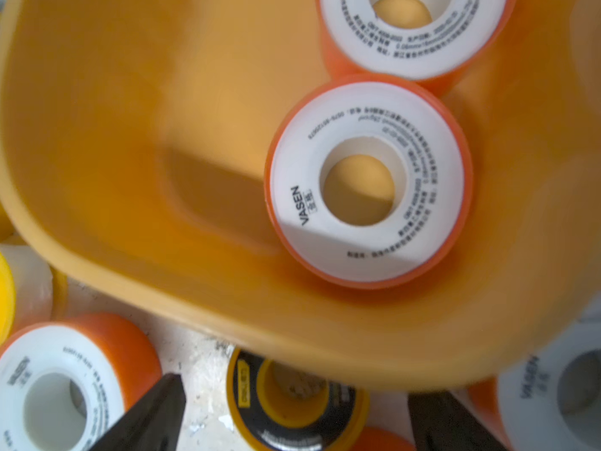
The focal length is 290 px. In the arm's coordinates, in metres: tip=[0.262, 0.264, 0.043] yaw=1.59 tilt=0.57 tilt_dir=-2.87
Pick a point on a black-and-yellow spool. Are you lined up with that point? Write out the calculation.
Black-and-yellow spool: at (293, 415)
Spot straight below the gripper: (288, 384)
Offset right in the picture ≈ 0.000 m
Offset up in the picture ≈ -0.019 m
Picture right, in the arm's axes = (cos(yaw), sin(yaw)) = (cos(1.59), sin(1.59)) = (-0.019, 1.000)
Picture up, in the arm's axes = (-sin(yaw), cos(yaw)) = (-1.000, -0.019)
Move = offset right * picture right + offset up * picture up = 0.000 * (-0.019, 1.000) + (-0.019) * (-1.000, -0.019) = (0.019, 0.000) m
New position = tip + move = (0.262, 0.264) + (0.019, 0.000) = (0.281, 0.264) m
Length of the move = sqrt(0.019^2 + 0.000^2) = 0.019 m
Lined up (within 0.02 m)? 0.019 < 0.02, so yes
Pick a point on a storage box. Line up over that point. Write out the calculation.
Storage box: at (113, 123)
Spot straight below the gripper: (288, 384)
Offset right in the picture ≈ -0.070 m
Offset up in the picture ≈ 0.089 m
Picture right, in the arm's axes = (cos(yaw), sin(yaw)) = (cos(1.59), sin(1.59)) = (-0.019, 1.000)
Picture up, in the arm's axes = (-sin(yaw), cos(yaw)) = (-1.000, -0.019)
Move = offset right * picture right + offset up * picture up = -0.070 * (-0.019, 1.000) + 0.089 * (-1.000, -0.019) = (-0.088, -0.072) m
New position = tip + move = (0.262, 0.264) + (-0.088, -0.072) = (0.174, 0.192) m
Length of the move = sqrt((-0.088)^2 + (-0.072)^2) = 0.114 m
Lined up to begin with (within 0.02 m)? 0.114 >= 0.02, so no
